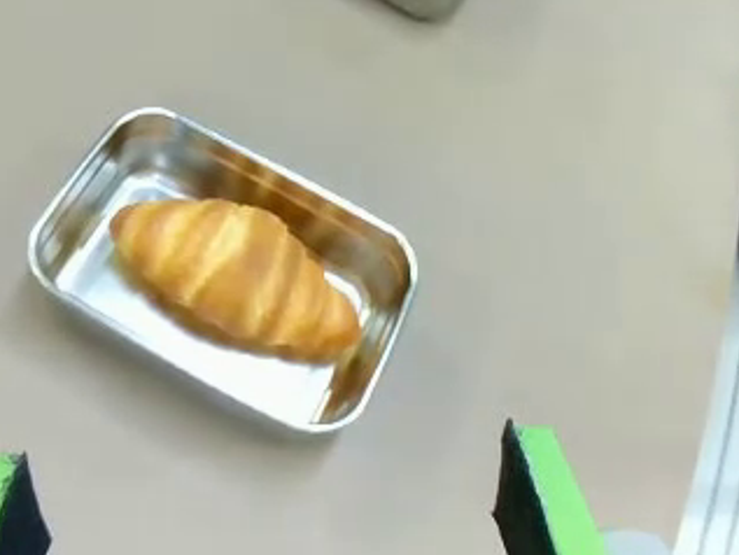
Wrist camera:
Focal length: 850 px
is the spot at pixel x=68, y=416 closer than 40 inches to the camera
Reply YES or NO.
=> YES
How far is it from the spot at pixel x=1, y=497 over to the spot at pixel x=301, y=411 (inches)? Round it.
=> Approximately 14 inches
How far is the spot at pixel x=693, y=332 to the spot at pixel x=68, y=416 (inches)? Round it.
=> Approximately 17 inches
